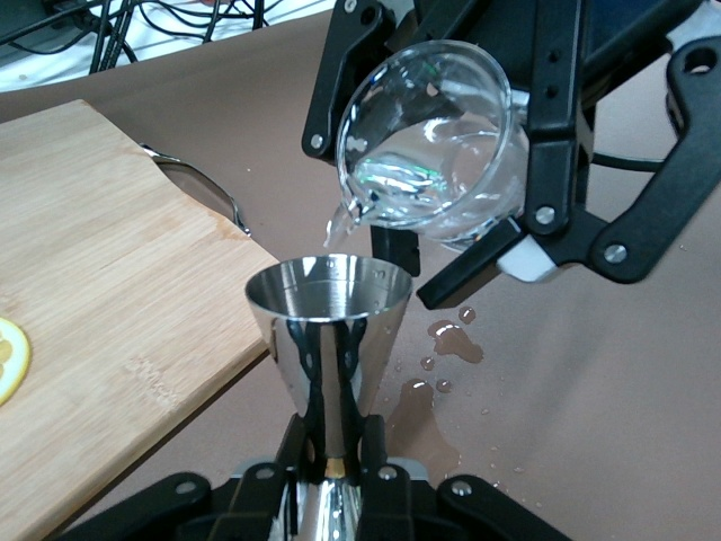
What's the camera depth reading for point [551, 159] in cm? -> I'd estimate 12.1cm.
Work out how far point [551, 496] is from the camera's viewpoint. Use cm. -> Looks like 22.0cm.
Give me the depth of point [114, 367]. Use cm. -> Roughly 20.3cm.
